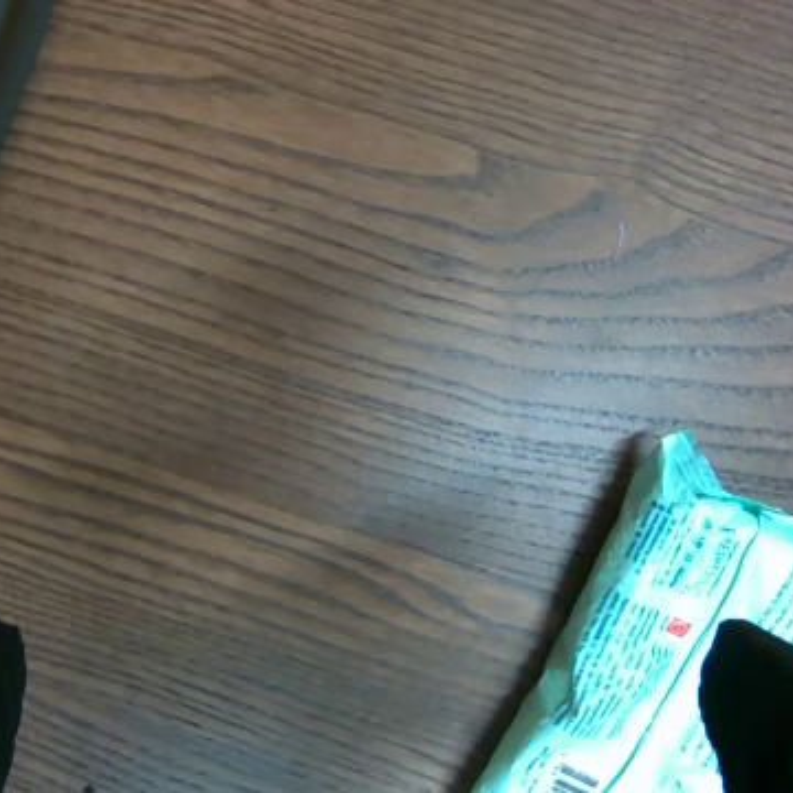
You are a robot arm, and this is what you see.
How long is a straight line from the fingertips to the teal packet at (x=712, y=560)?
Approx. 12.6 cm
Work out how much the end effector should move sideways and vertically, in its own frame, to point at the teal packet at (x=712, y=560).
Right by 9.2 cm, then down by 4.5 cm
